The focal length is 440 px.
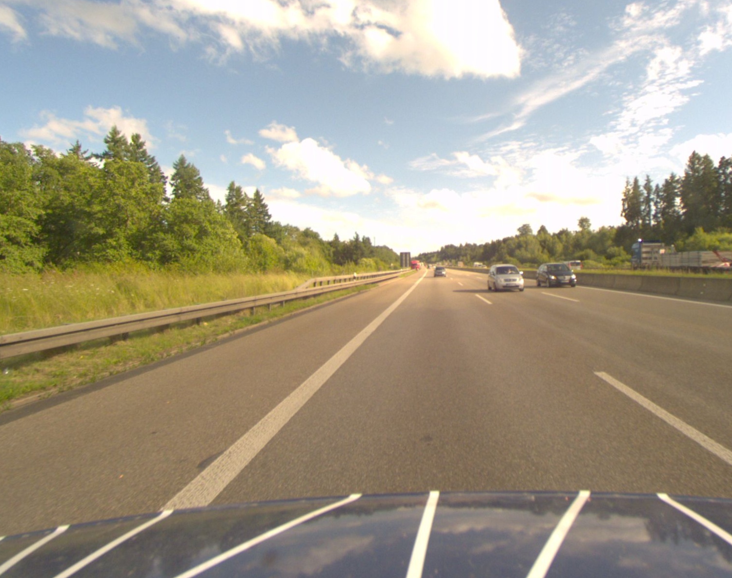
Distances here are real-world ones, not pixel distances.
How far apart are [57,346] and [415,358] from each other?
18.0 feet

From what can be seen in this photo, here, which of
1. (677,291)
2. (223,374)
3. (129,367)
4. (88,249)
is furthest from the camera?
(88,249)

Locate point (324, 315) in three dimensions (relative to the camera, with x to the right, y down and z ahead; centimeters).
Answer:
(-126, 93, 1622)

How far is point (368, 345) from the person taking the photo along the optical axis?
9.78 meters

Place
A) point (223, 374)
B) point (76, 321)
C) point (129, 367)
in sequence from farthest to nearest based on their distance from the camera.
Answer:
point (76, 321) → point (129, 367) → point (223, 374)

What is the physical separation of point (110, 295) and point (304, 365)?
30.1 feet

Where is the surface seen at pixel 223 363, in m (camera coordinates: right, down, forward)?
(-2.45, 1.33, 8.63)

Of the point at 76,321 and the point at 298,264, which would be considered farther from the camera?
the point at 298,264

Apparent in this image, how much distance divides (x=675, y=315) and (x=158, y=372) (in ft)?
43.0

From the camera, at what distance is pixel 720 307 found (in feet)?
42.8

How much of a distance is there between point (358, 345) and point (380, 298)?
14.4 metres

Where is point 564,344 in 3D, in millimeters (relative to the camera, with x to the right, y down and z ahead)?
(4109, 1128, 8595)

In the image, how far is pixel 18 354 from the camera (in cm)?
692

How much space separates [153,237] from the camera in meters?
65.0

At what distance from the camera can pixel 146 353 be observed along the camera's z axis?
9261 millimetres

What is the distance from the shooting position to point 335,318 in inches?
600

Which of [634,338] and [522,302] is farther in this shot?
[522,302]

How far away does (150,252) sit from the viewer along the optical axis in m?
62.0

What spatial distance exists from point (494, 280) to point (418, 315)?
12489 mm

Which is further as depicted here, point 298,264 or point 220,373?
point 298,264

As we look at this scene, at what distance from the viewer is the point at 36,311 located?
12122mm

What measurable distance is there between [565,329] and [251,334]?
27.1 ft

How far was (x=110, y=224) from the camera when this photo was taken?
73.2 meters
